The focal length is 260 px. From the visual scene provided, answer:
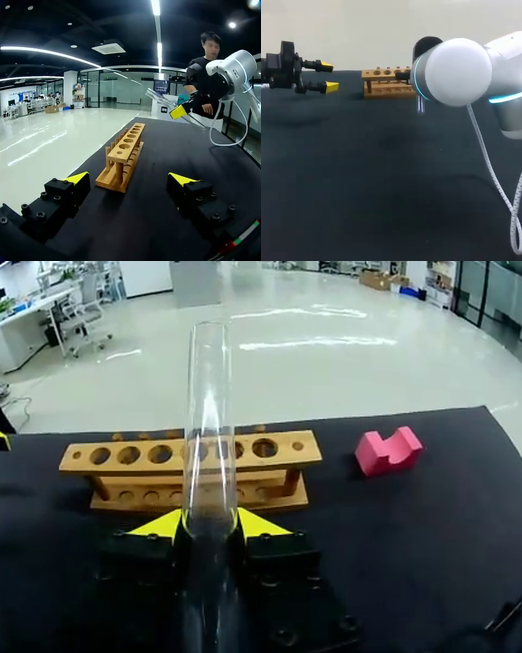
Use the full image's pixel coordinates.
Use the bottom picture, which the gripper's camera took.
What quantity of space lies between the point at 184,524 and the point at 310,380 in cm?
197.6

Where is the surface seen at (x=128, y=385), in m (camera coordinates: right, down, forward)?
(-1.062, -0.559, 1.796)

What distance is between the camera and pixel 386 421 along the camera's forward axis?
1.223 ft

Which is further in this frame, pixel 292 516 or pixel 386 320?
pixel 386 320

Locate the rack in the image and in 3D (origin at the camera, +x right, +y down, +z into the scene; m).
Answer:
(298, 447), at (0.033, -0.008, 0.221)

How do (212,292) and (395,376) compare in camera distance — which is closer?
(395,376)

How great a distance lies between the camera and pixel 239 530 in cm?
10.5

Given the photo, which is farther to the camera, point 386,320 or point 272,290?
point 272,290

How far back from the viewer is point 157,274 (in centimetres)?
357.0

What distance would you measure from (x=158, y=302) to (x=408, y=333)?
3.98 meters

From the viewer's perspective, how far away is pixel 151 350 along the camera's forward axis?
2200 mm

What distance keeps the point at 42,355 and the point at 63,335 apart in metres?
0.42

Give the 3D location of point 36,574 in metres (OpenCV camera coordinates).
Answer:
(-0.230, 0.145, 0.175)

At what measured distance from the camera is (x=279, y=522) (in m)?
0.26

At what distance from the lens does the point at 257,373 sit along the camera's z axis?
76.72 inches

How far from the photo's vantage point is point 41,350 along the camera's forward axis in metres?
2.41

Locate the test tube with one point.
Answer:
[209, 440]

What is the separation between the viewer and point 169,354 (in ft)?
7.06

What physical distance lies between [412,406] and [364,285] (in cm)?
430.6
